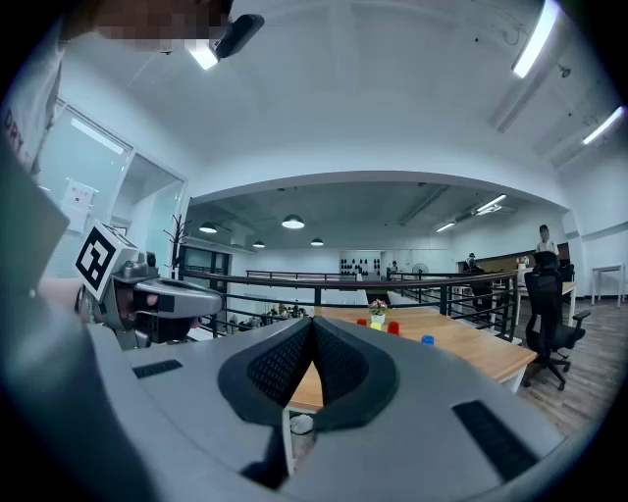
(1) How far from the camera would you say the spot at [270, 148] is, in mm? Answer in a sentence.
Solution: The distance between the lens and the spot at [270, 148] is 1775 mm.
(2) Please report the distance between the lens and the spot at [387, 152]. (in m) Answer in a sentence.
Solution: Looking through the camera, the spot at [387, 152] is about 1.445 m away.
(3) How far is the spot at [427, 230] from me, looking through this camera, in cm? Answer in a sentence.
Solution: From the lens, the spot at [427, 230] is about 474.4 cm away.
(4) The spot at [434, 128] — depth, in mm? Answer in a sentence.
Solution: The camera sees the spot at [434, 128] at a depth of 1400 mm.
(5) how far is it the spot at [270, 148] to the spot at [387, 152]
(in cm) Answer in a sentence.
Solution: Taking depth into account, the spot at [270, 148] and the spot at [387, 152] are 149.8 cm apart.
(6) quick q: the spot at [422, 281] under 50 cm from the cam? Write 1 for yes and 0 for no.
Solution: 0
